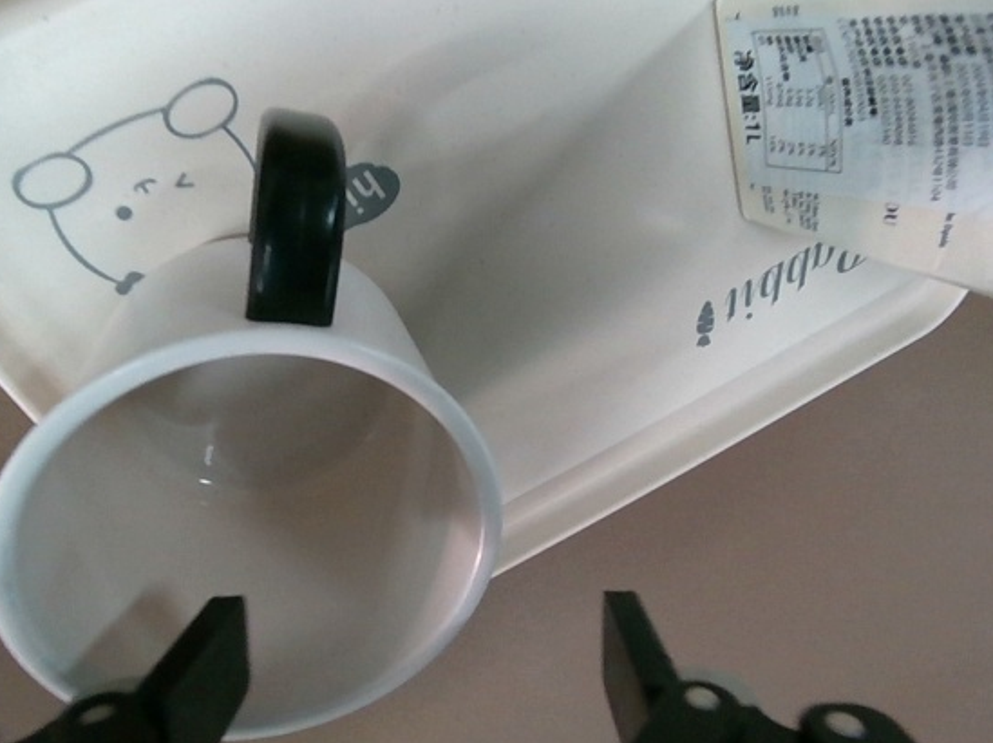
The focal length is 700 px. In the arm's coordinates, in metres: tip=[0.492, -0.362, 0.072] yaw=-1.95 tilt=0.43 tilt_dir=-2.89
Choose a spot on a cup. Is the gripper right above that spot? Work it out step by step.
Cup: at (259, 443)
Spot straight below the gripper: (428, 618)
Gap right in the image ≈ -0.036 m
Gap up in the image ≈ 0.012 m
Image right, in the arm's axes = (cos(yaw), sin(yaw)) = (cos(-1.95), sin(-1.95)) = (-0.370, -0.929)
Image up, in the arm's axes = (-sin(yaw), cos(yaw)) = (0.929, -0.370)
Move = gap right * image right + gap up * image up = -0.036 * (-0.370, -0.929) + 0.012 * (0.929, -0.370) = (0.024, 0.029) m
Target = tip + move = (0.492, -0.362) + (0.024, 0.029) = (0.516, -0.333) m
Distance to move = sqrt(0.024^2 + 0.029^2) = 0.038 m
Lined up (within 0.02 m)? 0.038 >= 0.02, so no
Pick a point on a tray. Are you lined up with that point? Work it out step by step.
Tray: at (516, 78)
Spot straight below the gripper: (428, 618)
Gap right in the image ≈ 0.048 m
Gap up in the image ≈ 0.113 m
Image right, in the arm's axes = (cos(yaw), sin(yaw)) = (cos(-1.95), sin(-1.95)) = (-0.370, -0.929)
Image up, in the arm's axes = (-sin(yaw), cos(yaw)) = (0.929, -0.370)
Move = gap right * image right + gap up * image up = 0.048 * (-0.370, -0.929) + 0.113 * (0.929, -0.370) = (0.087, -0.086) m
Target = tip + move = (0.492, -0.362) + (0.087, -0.086) = (0.579, -0.448) m
Distance to move = sqrt(0.087^2 + (-0.086)^2) = 0.122 m
Lined up (within 0.02 m)? 0.122 >= 0.02, so no
